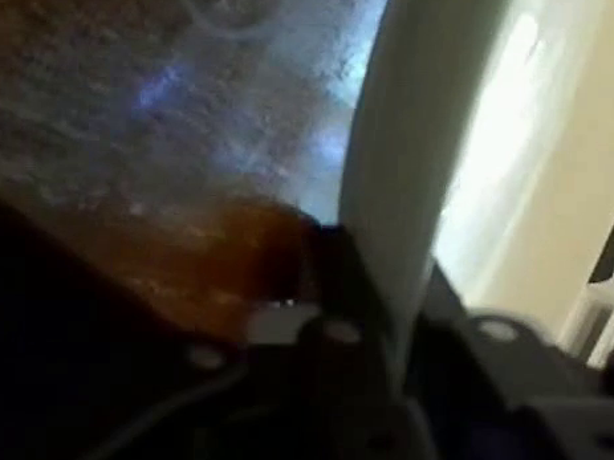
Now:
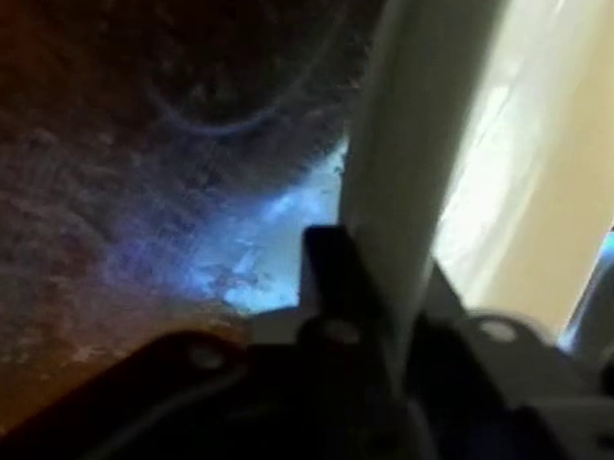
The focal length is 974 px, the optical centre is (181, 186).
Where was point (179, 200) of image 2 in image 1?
[209, 90]
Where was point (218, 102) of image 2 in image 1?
[238, 13]
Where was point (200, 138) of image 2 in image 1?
[224, 41]
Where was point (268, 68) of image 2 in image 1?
out of view
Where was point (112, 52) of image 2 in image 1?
out of view
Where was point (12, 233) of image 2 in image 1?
[87, 107]
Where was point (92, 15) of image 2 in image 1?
out of view
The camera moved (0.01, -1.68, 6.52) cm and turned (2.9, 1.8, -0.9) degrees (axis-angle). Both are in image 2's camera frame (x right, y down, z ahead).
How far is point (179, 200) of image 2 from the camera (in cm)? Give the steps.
In image 1: (209, 90)
Lens distortion: small
With the camera's turn undone = (209, 90) rotated by (-2.9, -1.8, 0.9) degrees = (179, 140)
Parallax in y = 140 - 200 = -60 px
Pixels from centre = 140 - 186 = -46 px
Depth = (focal length · move down - pixels from centre · move ahead) / parallax = (974 · (-1.68) - (-46) · 6.52) / (-60) = (-1636.32 - (-299.92)) / (-60) = -1336.4 / (-60) = 22.3 cm
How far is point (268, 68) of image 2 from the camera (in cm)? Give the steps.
In image 1: out of view, so can't triangulate
Depth by eye ≈ 22.2 cm
